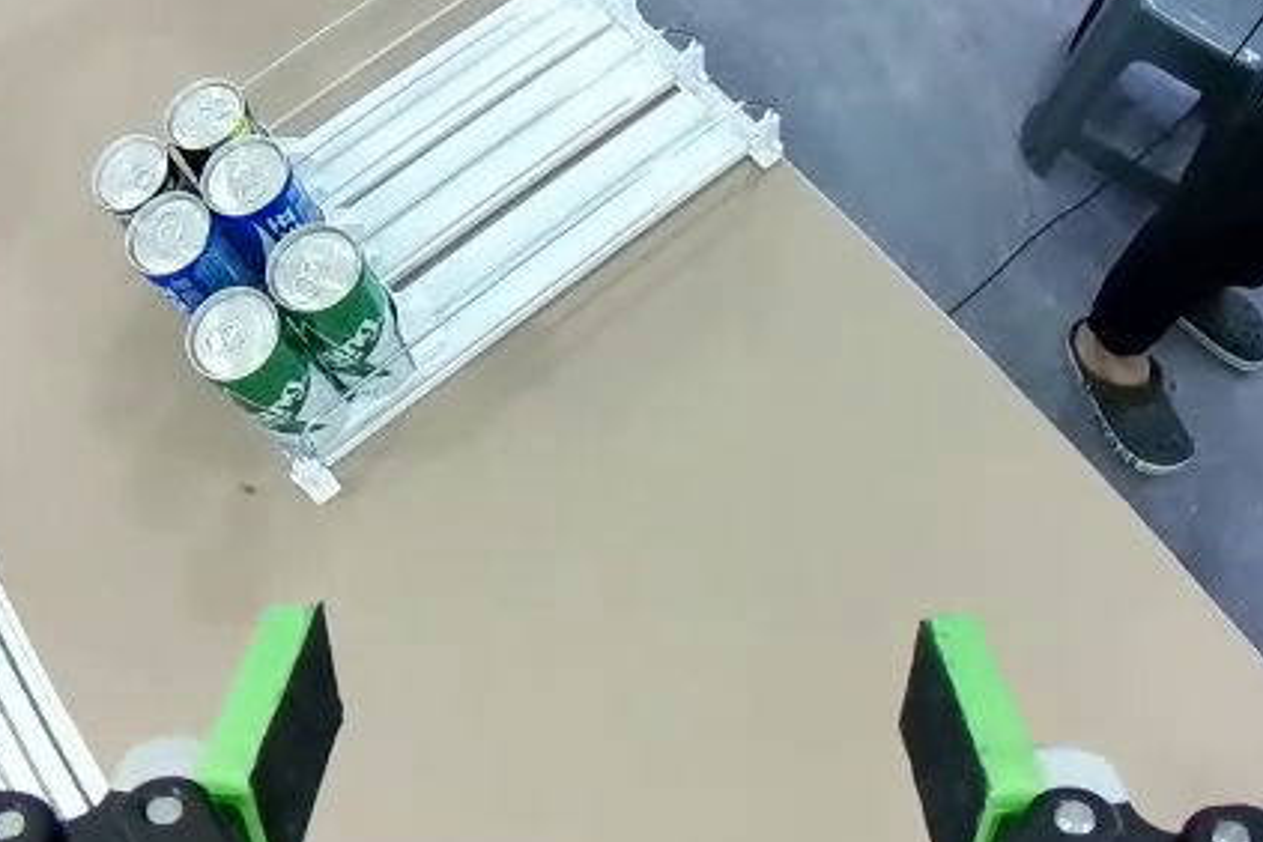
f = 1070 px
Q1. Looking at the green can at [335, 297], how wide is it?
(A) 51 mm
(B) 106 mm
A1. A

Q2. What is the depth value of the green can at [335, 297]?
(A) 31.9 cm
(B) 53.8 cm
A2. B

